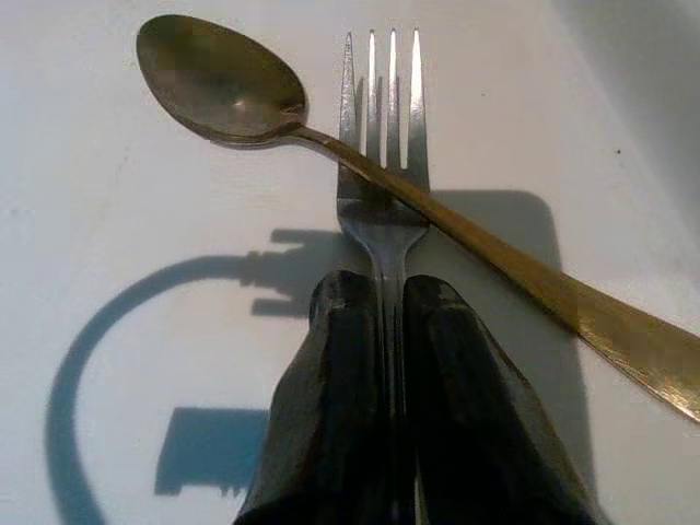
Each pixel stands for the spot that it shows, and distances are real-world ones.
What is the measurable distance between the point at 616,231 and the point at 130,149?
0.435ft

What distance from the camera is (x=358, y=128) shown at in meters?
0.125

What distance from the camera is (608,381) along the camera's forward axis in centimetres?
9.4

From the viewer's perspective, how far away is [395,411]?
7.9 centimetres

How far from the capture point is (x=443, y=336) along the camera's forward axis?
2.81 inches

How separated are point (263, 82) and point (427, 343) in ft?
0.302

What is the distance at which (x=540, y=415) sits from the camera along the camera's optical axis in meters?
0.065

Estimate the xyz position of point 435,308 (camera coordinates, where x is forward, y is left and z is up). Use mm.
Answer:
(78, -15, -9)

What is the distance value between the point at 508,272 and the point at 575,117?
2.21 inches

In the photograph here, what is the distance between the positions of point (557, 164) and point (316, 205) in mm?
66

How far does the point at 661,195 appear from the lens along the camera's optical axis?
0.113 metres

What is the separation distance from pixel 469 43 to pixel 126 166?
0.358ft

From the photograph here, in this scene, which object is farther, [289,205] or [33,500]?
[289,205]

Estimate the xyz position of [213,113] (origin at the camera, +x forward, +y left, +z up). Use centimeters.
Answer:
(12.4, 3.8, 4.1)

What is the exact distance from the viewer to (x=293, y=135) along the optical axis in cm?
12.3

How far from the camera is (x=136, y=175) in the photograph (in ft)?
0.407

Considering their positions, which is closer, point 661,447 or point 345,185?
point 661,447

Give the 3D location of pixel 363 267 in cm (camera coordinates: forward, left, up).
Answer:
(11.2, -0.4, -0.2)

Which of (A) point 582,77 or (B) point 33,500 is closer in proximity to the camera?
(B) point 33,500

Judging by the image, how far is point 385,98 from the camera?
0.128 metres

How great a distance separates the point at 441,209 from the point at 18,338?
0.105 meters
